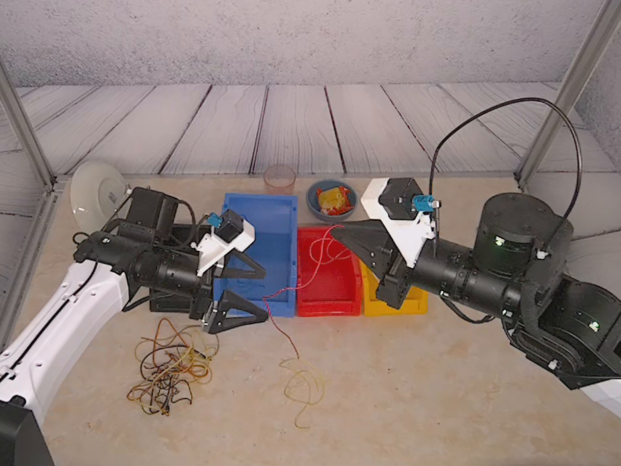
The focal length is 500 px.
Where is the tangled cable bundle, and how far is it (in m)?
(170, 364), 0.904 m
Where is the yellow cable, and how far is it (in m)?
(321, 355), 0.948 m
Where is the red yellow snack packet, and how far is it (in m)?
(337, 199), 1.136 m
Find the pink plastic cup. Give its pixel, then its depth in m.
(277, 180), 1.147 m
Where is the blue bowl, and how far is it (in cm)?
(337, 200), 113.6 cm
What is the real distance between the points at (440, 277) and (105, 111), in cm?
87.4
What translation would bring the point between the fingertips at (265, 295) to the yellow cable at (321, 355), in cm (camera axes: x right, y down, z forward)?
10.9, 15.1, 23.5
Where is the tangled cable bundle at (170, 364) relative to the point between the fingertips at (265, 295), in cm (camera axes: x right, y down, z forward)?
-16.7, 15.4, 19.1
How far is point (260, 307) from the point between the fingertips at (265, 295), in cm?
3.7
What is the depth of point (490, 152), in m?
1.221
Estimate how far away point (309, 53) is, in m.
1.025
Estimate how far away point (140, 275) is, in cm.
59.2
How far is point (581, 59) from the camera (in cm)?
101.0
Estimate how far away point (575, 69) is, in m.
1.032
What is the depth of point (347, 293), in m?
1.008
